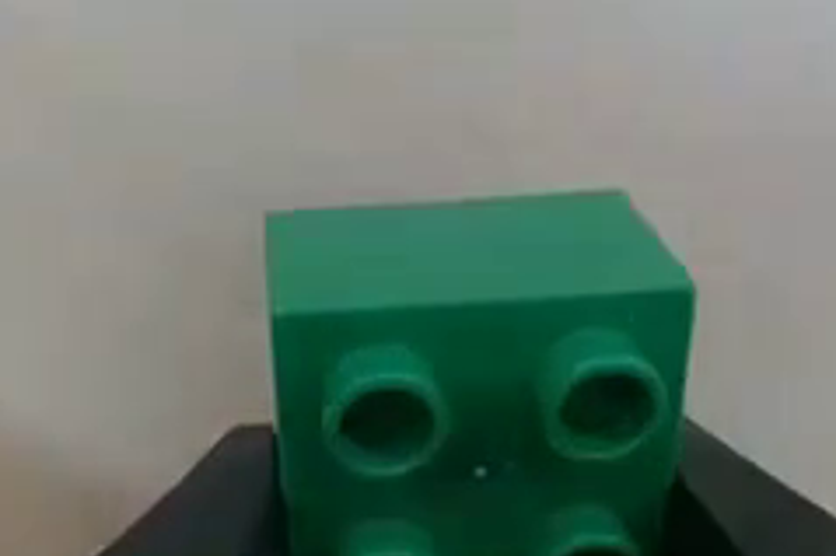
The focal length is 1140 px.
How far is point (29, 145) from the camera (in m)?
0.151
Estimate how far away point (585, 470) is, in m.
0.085
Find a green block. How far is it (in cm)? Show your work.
Pixel: (484, 319)
Edges: (277, 430), (679, 404)
Size in the image = √((679 - 277)² + (430 - 404)²) = 403 px
Actual size ≈ 2.9 cm
Distance from the camera = focal length × actual size / size in the image = 1140 × 2.9 / 403 = 8.2 cm
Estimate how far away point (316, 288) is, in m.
0.084
